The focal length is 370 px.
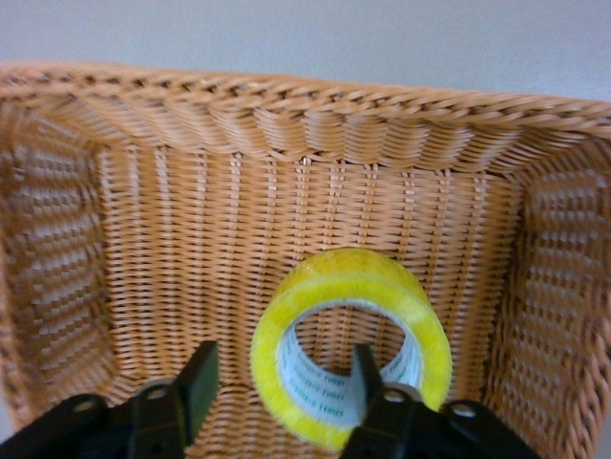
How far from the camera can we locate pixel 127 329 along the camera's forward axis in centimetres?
26.9

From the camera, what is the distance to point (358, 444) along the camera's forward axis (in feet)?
0.282

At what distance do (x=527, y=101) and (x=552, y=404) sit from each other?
0.555ft

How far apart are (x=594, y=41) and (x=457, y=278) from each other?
157mm

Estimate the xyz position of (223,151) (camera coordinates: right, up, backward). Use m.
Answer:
(-0.053, 0.052, -0.233)

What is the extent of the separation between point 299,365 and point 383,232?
103mm

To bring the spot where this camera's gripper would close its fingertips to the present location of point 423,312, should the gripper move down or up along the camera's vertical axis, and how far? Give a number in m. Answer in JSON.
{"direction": "up", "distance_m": 0.021}

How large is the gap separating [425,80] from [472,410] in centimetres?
18.6

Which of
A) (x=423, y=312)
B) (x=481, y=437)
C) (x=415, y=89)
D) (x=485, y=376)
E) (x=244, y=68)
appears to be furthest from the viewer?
(x=485, y=376)

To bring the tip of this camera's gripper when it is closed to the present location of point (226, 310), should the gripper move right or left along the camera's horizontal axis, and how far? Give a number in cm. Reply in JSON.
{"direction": "left", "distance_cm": 4.7}

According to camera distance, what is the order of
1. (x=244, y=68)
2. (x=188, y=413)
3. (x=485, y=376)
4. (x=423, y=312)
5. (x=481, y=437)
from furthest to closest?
(x=485, y=376) > (x=244, y=68) > (x=423, y=312) > (x=188, y=413) > (x=481, y=437)

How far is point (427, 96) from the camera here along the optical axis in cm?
16.5

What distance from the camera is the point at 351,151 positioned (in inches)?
8.51

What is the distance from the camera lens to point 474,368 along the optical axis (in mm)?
255

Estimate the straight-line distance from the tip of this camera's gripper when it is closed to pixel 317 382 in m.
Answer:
0.092

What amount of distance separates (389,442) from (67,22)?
0.933ft

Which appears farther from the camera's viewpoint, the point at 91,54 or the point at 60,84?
the point at 91,54

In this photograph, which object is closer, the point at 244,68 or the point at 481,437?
the point at 481,437

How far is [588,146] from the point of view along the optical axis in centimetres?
17.4

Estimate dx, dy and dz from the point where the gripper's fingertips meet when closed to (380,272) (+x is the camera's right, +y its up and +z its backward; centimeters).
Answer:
(5.0, 4.1, -4.0)

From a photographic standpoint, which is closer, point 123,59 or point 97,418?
point 97,418

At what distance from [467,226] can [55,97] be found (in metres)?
0.241

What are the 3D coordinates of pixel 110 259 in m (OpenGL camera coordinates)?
(-0.139, -0.018, -0.258)

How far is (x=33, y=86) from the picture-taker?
0.592ft

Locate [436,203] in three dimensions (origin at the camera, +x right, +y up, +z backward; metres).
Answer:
(0.080, 0.019, -0.232)

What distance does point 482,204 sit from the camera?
23.0cm

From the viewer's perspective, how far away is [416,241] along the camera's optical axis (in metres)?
0.238
